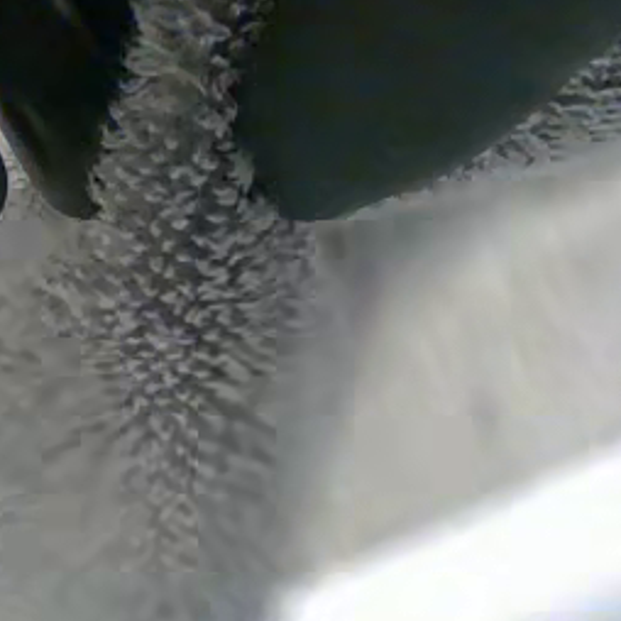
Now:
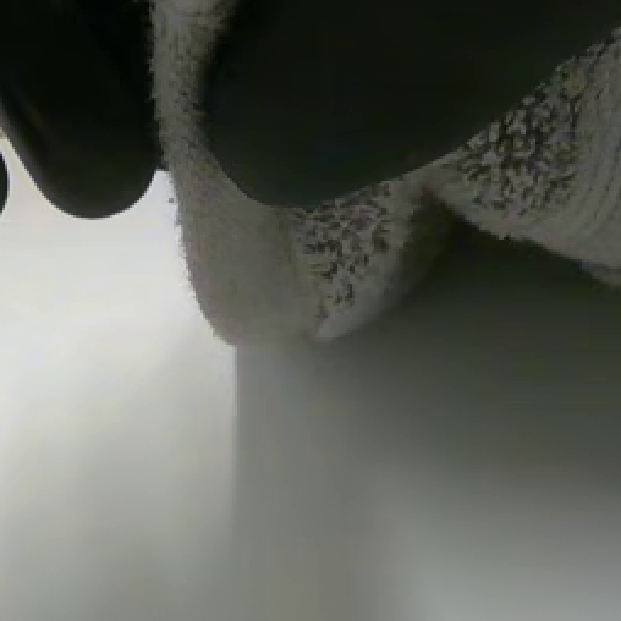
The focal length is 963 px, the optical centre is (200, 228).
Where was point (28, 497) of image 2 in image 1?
out of view
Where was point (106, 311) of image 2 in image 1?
out of view
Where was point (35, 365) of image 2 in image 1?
out of view
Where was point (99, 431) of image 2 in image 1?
out of view
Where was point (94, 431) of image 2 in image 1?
out of view
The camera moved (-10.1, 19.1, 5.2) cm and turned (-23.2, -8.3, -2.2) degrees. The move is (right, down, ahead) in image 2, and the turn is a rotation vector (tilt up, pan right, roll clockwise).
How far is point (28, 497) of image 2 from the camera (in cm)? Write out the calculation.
Match in image 1: out of view, so can't triangulate
Depth ≈ 30.7 cm
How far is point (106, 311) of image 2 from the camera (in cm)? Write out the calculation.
Match in image 1: out of view, so can't triangulate
Depth ≈ 39.8 cm
